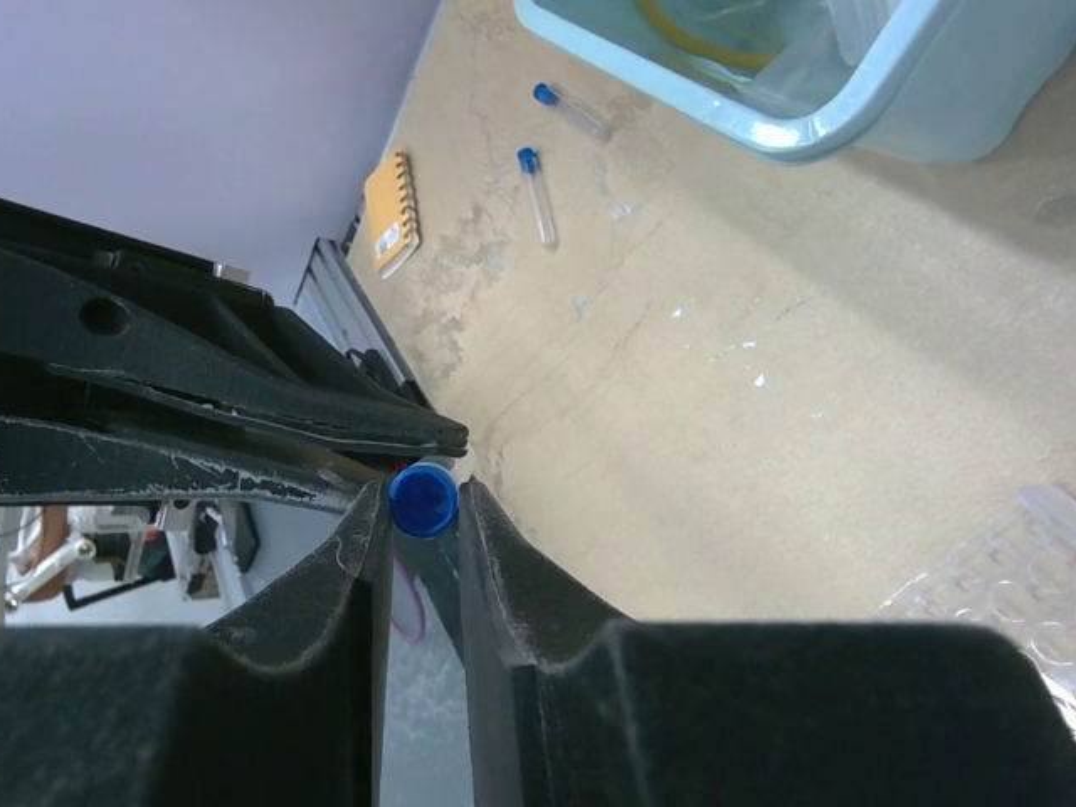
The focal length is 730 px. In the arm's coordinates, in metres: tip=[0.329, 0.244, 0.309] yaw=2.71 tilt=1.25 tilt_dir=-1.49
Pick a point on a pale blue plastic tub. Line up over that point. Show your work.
Pale blue plastic tub: at (957, 66)
Going straight down, the gripper lands at: (994, 479)
Gap right in the picture: about 0.029 m, ignoring height (the point only appears left of the landing spot because of the viewpoint)
Gap up in the picture: about 0.143 m
Picture right, in the arm's axes = (cos(yaw), sin(yaw)) = (cos(2.71), sin(2.71)) = (-0.908, 0.418)
Picture up, in the arm's axes = (-sin(yaw), cos(yaw)) = (-0.418, -0.908)
Move = gap right * picture right + gap up * picture up = 0.029 * (-0.908, 0.418) + 0.143 * (-0.418, -0.908) = (-0.086, -0.118) m
Goal = tip + move = (0.329, 0.244) + (-0.086, -0.118) = (0.243, 0.126) m
Distance to move = sqrt((-0.086)^2 + (-0.118)^2) = 0.146 m
Lined up already (within 0.02 m)? 0.146 >= 0.02, so no
